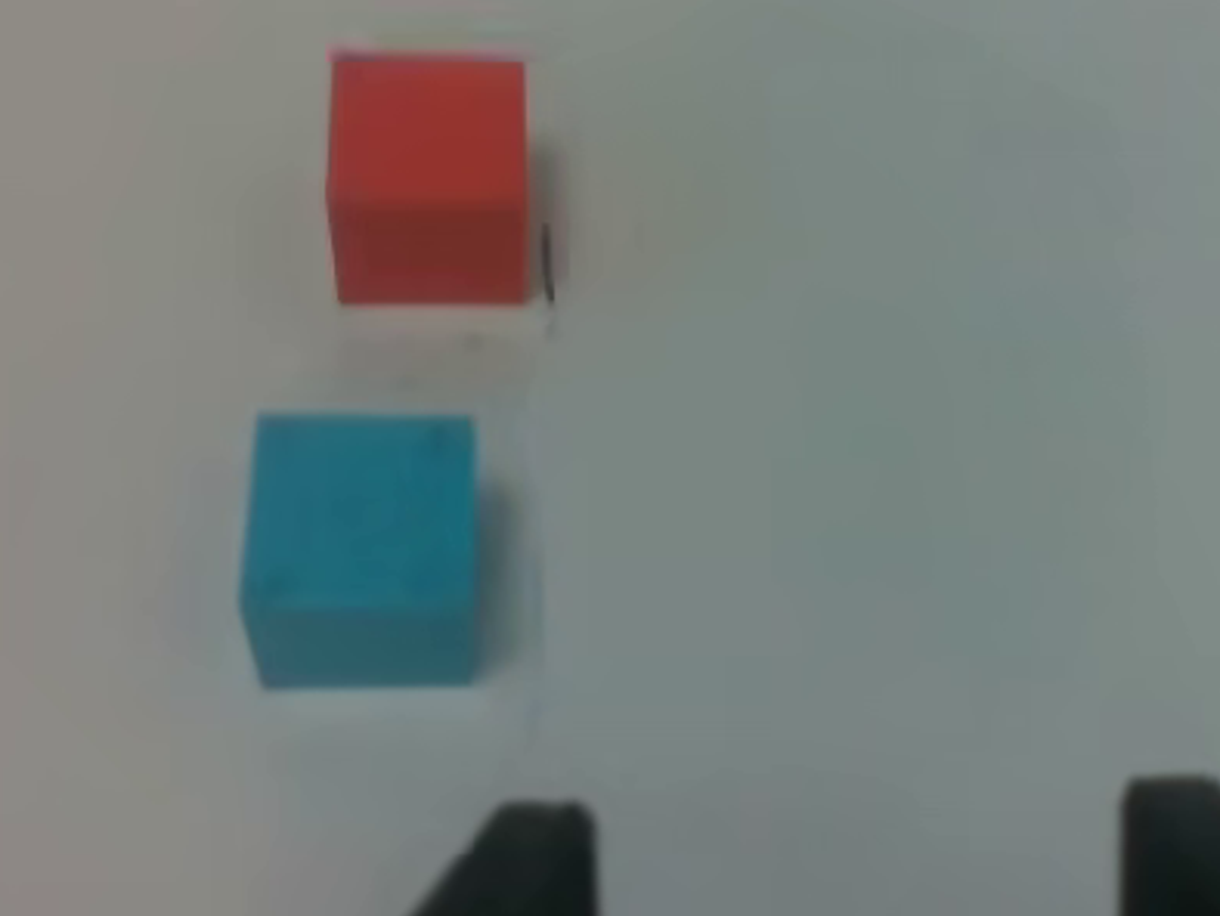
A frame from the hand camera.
The span of the red cube at column 431, row 131 from edge to edge is 39 millimetres.
The cyan-blue cube at column 360, row 502 is roughly 40 millimetres across.
The depth of the cyan-blue cube at column 360, row 502 is 344 millimetres.
